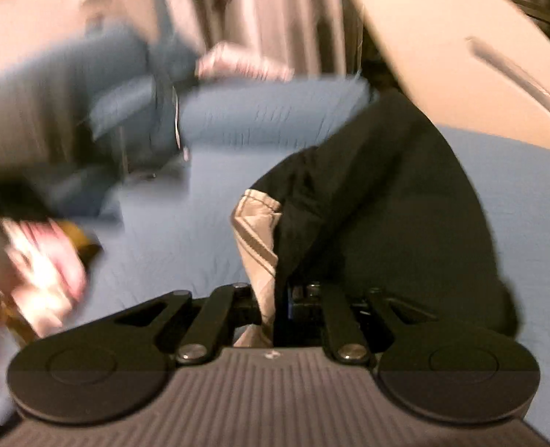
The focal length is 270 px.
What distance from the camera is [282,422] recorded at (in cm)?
4.1

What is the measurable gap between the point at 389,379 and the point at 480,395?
0.073ft

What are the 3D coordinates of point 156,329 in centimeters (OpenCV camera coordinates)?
(-3.3, 2.9, 6.7)

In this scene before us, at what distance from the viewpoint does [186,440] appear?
0.118 ft

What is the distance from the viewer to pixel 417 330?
0.210 feet

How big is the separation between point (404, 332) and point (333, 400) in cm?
3.0

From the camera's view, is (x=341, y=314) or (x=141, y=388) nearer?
(x=141, y=388)

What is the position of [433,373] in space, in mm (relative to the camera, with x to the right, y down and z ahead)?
(36, 34, 48)

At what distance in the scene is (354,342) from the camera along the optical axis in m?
0.064

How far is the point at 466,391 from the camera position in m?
0.040

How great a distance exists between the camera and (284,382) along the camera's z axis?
0.053 meters

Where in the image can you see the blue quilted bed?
(166,245)

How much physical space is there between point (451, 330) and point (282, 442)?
0.054 m

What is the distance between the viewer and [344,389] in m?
0.050

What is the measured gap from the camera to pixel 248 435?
0.038m

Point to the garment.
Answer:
[386, 215]

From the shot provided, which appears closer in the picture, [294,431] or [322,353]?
[294,431]

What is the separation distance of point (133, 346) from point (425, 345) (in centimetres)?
7.5
